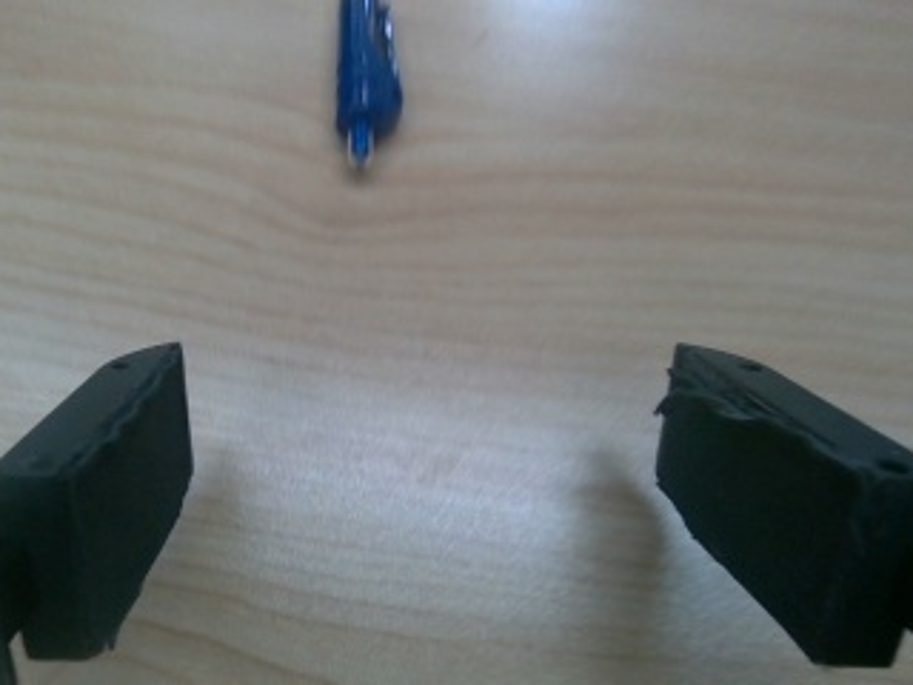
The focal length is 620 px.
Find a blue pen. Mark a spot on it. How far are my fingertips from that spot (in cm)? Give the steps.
Where the fingertips would meet: pixel (418, 378), depth ≈ 11.2 cm
Blue pen: pixel (369, 75), depth ≈ 14.9 cm
Ahead = object depth − fingertip depth = 14.9 − 11.2 = 3.7 cm
Right of the fingertips ≈ -0.9 cm
Down from the fingertips ≈ -7.1 cm
Total distance = √(ahead² + right² + down²) = √(3.7² + (-0.9)² + (-7.1)²) = 8.1 cm
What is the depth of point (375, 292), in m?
0.129
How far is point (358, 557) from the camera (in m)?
0.104
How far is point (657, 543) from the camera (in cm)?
10.5
